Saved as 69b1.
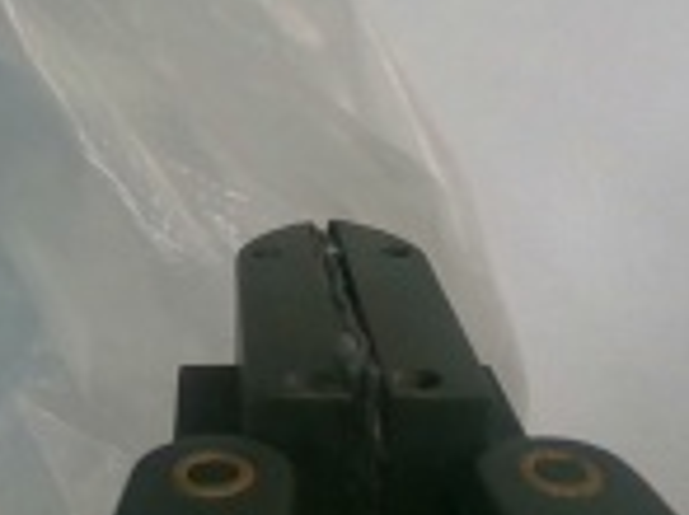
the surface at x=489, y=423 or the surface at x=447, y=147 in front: the surface at x=489, y=423
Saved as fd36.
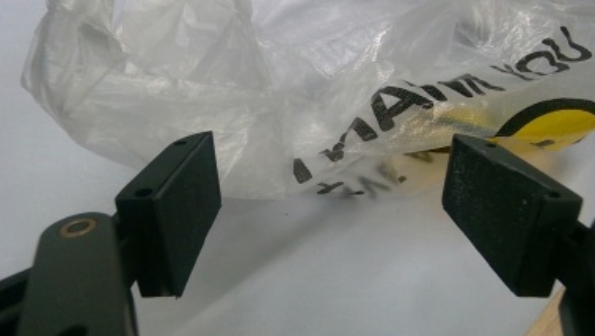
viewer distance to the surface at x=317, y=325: 13.8cm
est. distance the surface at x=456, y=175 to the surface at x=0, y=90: 22.9cm
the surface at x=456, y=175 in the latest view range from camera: 9.8cm
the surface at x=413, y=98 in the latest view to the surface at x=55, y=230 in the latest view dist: 12.3cm
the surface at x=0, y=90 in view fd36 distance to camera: 18.7cm
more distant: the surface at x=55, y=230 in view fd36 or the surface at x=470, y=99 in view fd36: the surface at x=470, y=99 in view fd36
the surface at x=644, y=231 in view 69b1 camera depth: 16.9cm
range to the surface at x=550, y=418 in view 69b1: 15.2cm
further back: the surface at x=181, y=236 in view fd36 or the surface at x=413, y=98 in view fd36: the surface at x=413, y=98 in view fd36
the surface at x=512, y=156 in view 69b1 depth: 16.9cm
